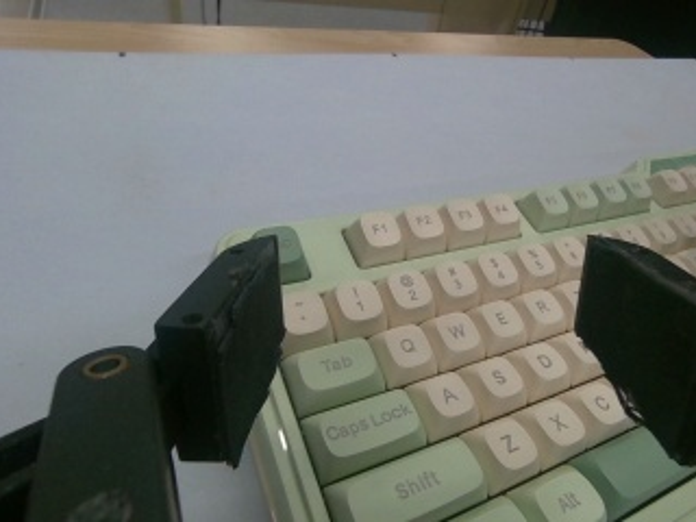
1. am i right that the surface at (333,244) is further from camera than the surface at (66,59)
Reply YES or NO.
NO.
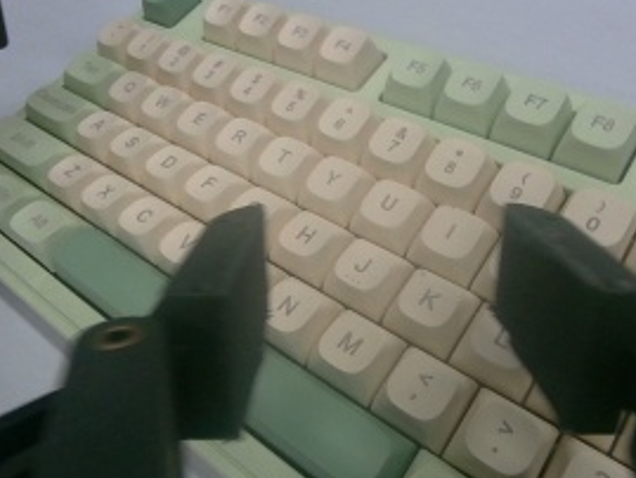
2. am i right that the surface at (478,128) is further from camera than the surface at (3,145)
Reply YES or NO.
NO.
